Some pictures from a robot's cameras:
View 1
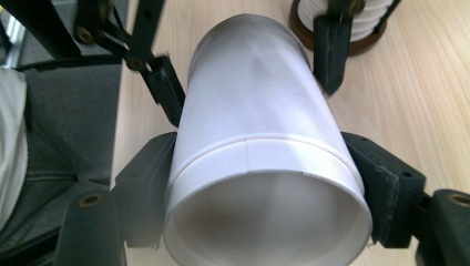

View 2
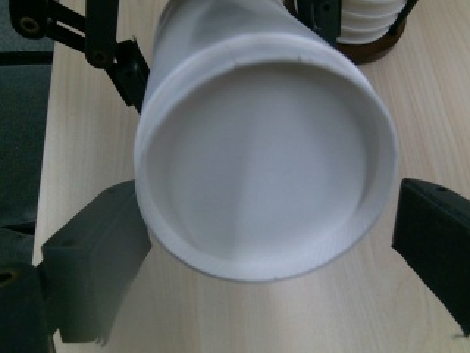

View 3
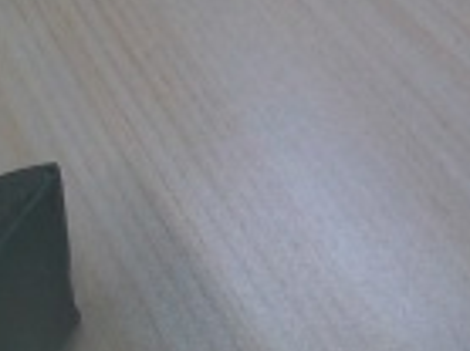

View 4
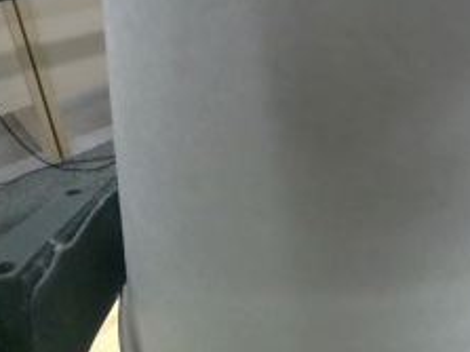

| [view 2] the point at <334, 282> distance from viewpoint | 21.6 centimetres |
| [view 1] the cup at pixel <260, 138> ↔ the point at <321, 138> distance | 1.8 centimetres |
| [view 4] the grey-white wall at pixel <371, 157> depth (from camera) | 4.6 centimetres |
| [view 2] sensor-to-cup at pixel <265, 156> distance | 6.2 centimetres |
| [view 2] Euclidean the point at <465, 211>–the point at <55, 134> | 26.0 centimetres |
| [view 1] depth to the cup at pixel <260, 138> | 6.3 centimetres |
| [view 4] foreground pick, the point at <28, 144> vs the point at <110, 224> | the point at <110, 224> |
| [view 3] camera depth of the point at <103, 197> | 11.8 centimetres |
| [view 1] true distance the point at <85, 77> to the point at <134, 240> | 36.4 centimetres |
